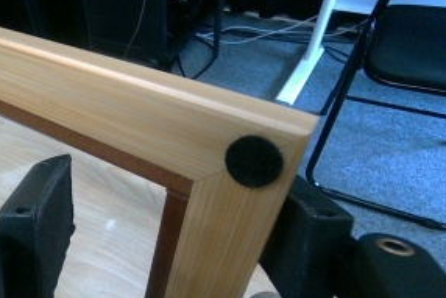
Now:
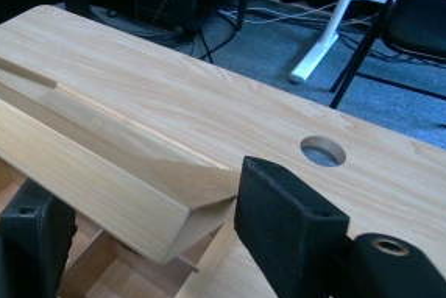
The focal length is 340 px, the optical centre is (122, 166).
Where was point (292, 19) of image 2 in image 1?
[274, 35]
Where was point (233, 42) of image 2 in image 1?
[213, 68]
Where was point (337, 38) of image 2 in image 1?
[323, 51]
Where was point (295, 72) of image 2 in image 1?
[280, 97]
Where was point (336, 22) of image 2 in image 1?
[318, 37]
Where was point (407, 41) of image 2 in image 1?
[392, 73]
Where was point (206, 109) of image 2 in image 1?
[127, 258]
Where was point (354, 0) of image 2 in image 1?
[337, 8]
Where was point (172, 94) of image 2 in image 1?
[87, 234]
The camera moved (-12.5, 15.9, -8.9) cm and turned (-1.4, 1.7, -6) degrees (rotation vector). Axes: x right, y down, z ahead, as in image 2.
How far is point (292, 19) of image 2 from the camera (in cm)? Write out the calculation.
Match in image 1: (274, 35)
Lens distortion: small
Corrected for the turn = (274, 35) rotated by (1.4, -1.7, 6) degrees = (277, 43)
Disparity in y = 43 - 19 = 24 px
Pixels from centre = 43 - 166 = -123 px
Depth = (focal length × move down - pixels from centre × move ahead) / disparity = (340 × 15.9 - (-123) × (-8.9)) / 24 = (5406 - 1094.7) / 24 = 4311.3 / 24 = 179.6 cm
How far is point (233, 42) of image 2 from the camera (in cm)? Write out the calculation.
Match in image 1: (213, 68)
Lens distortion: small
Corrected for the turn = (213, 68) rotated by (1.4, -1.7, 6) degrees = (213, 69)
Disparity in y = 69 - 42 = 27 px
Pixels from centre = 69 - 166 = -97 px
Depth = (focal length × move down - pixels from centre × move ahead) / disparity = (340 × 15.9 - (-97) × (-8.9)) / 27 = (5406 - 863.3) / 27 = 4542.7 / 27 = 168.2 cm
